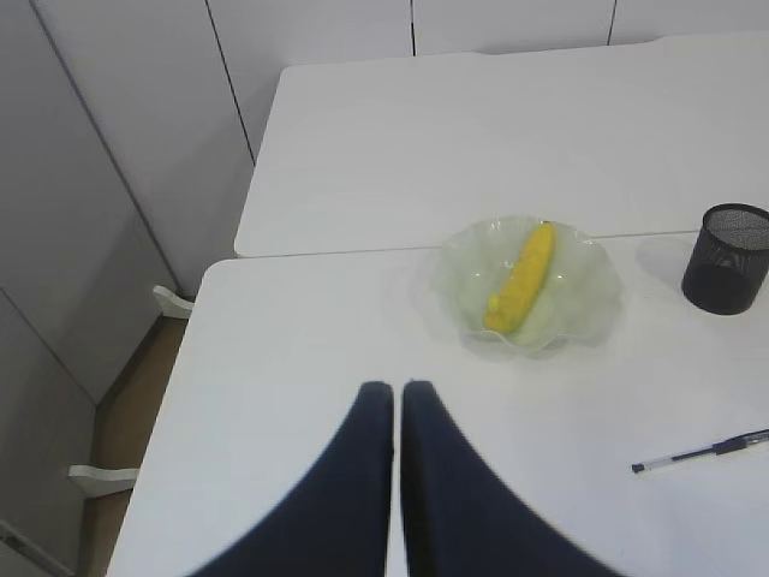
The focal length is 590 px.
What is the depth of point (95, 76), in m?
1.285
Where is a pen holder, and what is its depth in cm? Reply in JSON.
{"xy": [726, 259], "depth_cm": 64.8}
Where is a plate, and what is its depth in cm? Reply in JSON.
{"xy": [589, 289], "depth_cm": 72.1}
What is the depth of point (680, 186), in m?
0.868
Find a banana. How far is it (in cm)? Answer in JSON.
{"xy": [523, 275], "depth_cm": 70.5}
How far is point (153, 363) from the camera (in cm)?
162.3
